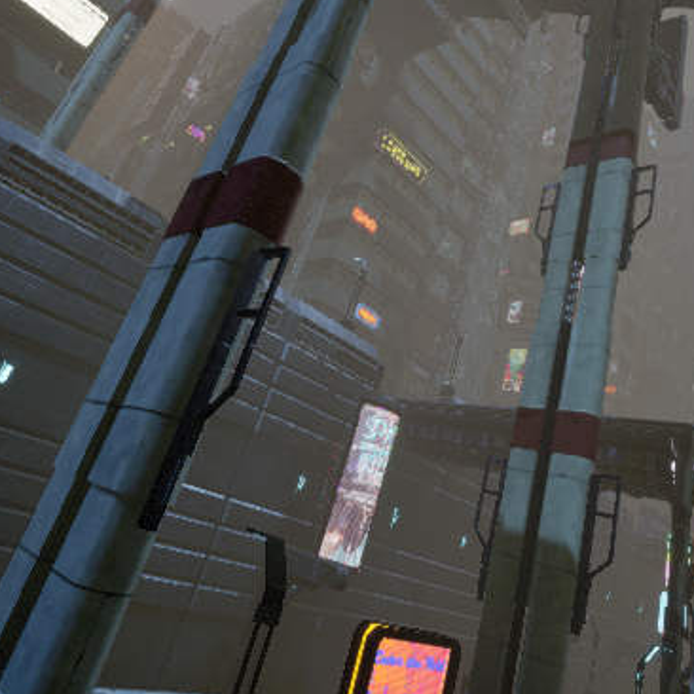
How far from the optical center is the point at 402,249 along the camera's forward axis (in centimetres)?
4331

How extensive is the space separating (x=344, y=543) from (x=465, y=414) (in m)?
7.31

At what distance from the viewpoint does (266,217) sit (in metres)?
8.04

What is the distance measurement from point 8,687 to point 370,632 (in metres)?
5.02

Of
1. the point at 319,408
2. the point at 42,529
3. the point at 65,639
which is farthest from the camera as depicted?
the point at 319,408

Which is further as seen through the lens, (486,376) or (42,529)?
(486,376)

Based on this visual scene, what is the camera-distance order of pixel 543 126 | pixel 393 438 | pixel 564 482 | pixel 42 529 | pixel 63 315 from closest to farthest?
pixel 42 529 → pixel 564 482 → pixel 63 315 → pixel 393 438 → pixel 543 126

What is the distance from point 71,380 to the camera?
19.2m

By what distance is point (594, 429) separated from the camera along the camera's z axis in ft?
49.1

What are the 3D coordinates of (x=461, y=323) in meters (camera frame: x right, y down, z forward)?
(10.28, -2.35, 53.29)

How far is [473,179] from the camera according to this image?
5449 cm

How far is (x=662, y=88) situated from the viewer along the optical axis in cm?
2195

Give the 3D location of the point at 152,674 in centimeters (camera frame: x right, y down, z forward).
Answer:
(-602, 1009, 2147)

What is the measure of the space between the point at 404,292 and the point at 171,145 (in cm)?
2477

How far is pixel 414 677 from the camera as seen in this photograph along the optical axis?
98.8 ft

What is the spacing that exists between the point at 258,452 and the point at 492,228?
1564 inches

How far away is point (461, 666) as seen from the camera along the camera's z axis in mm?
32593

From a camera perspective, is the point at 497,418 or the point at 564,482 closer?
the point at 564,482

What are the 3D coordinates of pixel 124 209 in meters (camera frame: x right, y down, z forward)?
(-7.37, -4.70, 20.33)

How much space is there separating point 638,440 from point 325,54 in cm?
1788

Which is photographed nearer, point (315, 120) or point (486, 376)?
point (315, 120)

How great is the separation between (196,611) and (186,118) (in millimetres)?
42648

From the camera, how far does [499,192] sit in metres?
57.6
